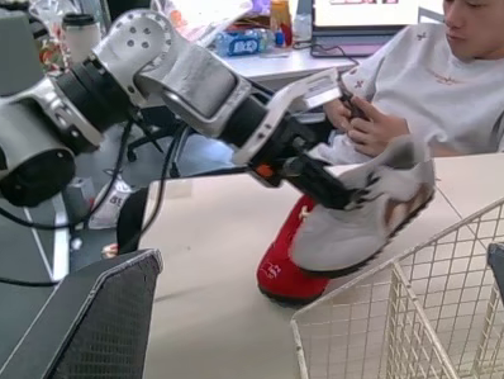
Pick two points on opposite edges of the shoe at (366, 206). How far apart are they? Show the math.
Actual size ≈ 14.9 cm
Edges: (303, 270), (425, 148)
Size in pixels = √((425 − 303)² + (270 − 148)²) = 173 px
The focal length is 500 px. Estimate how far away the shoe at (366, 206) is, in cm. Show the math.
Depth = focal length × actual size ÷ size in pixels = 500 × 14.9 ÷ 173 = 43.1 cm
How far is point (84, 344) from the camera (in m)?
0.068
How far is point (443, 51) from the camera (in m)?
1.035
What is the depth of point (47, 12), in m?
1.336
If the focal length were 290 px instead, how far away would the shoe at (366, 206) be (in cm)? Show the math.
Depth = focal length × actual size ÷ size in pixels = 290 × 14.9 ÷ 173 = 25.0 cm
